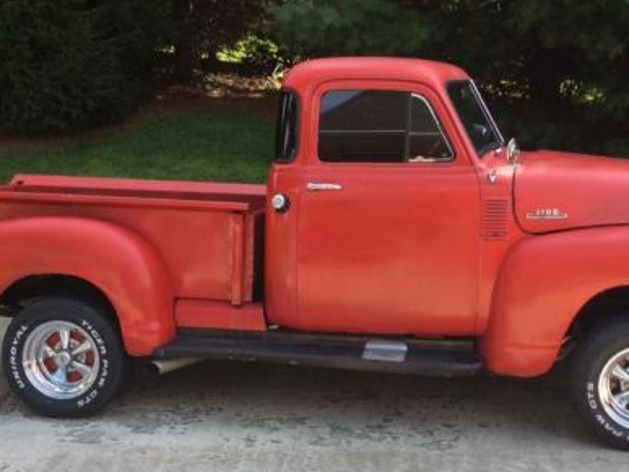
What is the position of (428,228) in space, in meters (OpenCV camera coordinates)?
(0.58, -0.04, 4.97)

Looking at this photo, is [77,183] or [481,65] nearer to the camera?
[77,183]

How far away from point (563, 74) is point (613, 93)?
2.65 ft

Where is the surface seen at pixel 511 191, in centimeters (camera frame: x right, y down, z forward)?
(99, -23, 493)

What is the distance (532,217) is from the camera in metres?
4.91

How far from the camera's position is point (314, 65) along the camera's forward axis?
17.1 ft

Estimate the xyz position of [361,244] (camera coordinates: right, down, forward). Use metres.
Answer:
(0.24, 0.05, 5.03)

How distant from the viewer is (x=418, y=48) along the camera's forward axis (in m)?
9.59

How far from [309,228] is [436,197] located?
67 cm

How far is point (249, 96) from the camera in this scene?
15187mm

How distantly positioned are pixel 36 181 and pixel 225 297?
74.6 inches

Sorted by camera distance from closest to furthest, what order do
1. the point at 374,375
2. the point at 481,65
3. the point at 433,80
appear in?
the point at 433,80, the point at 374,375, the point at 481,65

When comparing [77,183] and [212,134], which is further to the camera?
[212,134]

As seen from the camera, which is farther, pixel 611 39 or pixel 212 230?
pixel 611 39

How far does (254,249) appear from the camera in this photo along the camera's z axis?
527 cm

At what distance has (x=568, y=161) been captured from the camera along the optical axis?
5282mm

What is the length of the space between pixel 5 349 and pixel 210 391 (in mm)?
1210

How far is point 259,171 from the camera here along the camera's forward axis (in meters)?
11.8

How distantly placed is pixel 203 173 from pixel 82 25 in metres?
2.35

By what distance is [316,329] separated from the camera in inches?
205

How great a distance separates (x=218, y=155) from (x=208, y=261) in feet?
23.9

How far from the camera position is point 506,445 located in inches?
197

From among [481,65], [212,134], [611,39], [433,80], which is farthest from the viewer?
[212,134]
